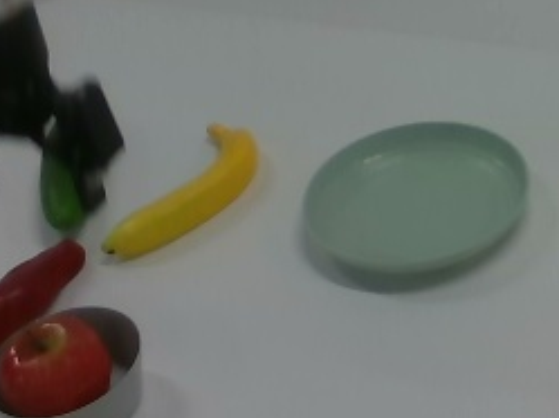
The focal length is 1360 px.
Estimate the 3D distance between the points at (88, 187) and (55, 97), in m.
0.075
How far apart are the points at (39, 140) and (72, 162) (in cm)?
2.8
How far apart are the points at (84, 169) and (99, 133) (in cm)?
3.2
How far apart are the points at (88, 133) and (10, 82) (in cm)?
6.1
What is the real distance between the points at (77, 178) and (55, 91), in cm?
6.6
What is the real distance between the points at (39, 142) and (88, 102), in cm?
4.7
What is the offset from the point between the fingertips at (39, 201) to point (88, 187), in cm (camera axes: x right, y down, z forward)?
4.4, -1.2, -3.5
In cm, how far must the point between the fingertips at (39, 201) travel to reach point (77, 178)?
6.1
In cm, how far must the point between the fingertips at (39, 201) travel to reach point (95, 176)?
6.1
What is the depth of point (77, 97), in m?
0.905
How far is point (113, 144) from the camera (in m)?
0.941
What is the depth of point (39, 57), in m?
0.908
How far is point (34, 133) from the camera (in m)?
0.923
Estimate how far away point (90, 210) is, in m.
0.963
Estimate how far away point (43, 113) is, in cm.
91.7
